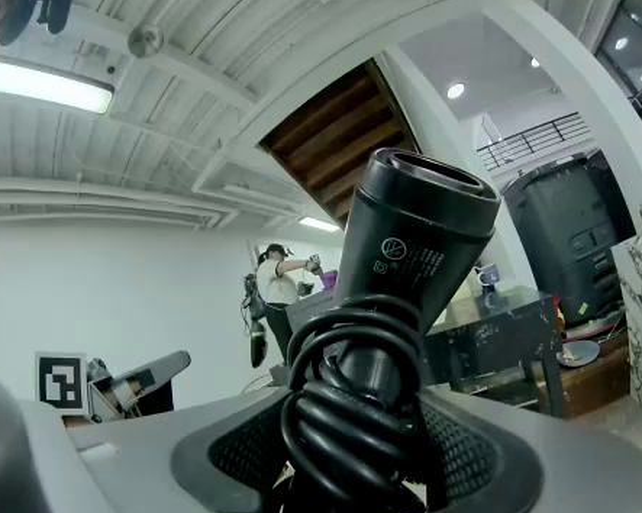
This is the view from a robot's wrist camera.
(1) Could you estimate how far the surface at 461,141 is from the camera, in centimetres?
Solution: 103.3 centimetres.
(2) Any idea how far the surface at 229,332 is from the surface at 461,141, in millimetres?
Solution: 2749 millimetres.
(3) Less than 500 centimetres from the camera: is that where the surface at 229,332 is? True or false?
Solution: True.
